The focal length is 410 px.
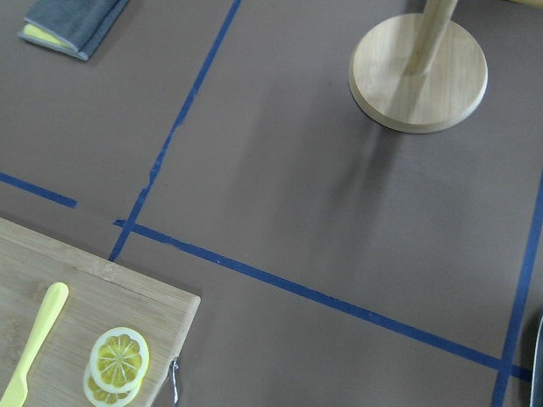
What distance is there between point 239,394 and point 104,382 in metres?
0.128

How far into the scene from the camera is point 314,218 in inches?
16.90

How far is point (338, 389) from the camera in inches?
14.88

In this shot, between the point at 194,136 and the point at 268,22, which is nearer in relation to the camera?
the point at 194,136

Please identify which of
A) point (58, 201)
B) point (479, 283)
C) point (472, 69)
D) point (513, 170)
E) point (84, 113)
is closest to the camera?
point (479, 283)

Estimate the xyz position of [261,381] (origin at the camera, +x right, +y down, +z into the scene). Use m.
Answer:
(-0.009, 0.170, 0.389)

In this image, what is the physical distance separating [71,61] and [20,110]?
0.091 m

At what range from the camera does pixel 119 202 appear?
464 mm

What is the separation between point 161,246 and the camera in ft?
1.450

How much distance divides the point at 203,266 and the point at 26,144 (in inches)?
11.03

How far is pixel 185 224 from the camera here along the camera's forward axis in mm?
446

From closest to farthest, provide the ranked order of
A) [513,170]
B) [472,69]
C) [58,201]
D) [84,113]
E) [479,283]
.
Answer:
[479,283]
[513,170]
[472,69]
[58,201]
[84,113]

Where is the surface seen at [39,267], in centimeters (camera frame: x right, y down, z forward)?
(-25.0, 6.9, 43.8)

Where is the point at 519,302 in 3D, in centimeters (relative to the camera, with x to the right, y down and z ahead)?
(23.4, 9.3, 38.0)

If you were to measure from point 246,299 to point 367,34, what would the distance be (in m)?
0.333

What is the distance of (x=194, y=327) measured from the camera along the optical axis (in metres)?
0.411

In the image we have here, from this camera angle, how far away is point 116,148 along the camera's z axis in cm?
48.6

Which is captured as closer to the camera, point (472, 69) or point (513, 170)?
point (513, 170)

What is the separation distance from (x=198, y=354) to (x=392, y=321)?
0.192 metres

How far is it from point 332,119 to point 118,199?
0.260 meters

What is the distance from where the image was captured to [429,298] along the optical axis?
0.391 meters

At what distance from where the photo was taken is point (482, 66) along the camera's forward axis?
44.5 centimetres

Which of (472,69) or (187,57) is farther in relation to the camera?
(187,57)
